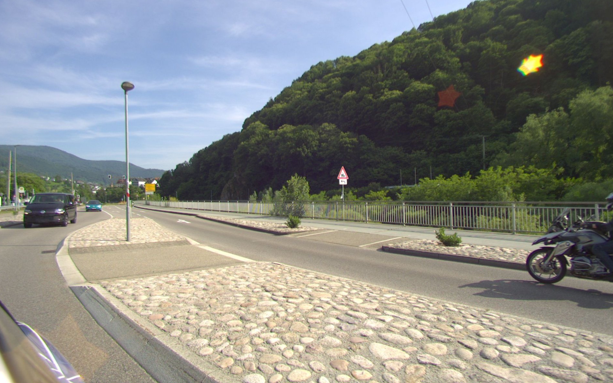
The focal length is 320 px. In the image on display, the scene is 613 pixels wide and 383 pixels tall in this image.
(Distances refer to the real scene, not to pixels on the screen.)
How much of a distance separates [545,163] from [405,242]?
6390 centimetres

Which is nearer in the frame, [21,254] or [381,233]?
[21,254]

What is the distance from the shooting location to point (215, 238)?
13.6 meters

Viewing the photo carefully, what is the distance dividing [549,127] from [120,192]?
247ft

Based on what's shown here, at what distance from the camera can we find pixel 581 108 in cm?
5588

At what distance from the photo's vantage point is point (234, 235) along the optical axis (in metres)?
14.7

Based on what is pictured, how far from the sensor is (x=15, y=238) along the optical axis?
12562 millimetres

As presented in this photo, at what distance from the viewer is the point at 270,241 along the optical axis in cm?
1258

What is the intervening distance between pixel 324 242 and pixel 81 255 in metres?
7.71

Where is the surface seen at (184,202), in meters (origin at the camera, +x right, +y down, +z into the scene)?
(-17.39, 1.44, 45.73)

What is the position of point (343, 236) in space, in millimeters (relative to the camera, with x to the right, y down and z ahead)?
(1580, 1844, 13704)

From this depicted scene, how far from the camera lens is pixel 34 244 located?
11124 millimetres

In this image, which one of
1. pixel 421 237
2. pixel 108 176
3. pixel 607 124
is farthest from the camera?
pixel 108 176

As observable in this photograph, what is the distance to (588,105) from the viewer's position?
54986mm

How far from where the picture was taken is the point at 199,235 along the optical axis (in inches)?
572

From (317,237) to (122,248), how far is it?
24.1 ft

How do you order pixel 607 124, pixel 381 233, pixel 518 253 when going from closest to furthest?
pixel 518 253 → pixel 381 233 → pixel 607 124

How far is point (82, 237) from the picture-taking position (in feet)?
37.4

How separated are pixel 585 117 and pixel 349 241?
66783 mm

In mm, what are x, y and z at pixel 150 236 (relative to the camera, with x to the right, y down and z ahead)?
(-6006, 1686, 12403)

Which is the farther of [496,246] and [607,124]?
[607,124]

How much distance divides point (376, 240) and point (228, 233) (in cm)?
720
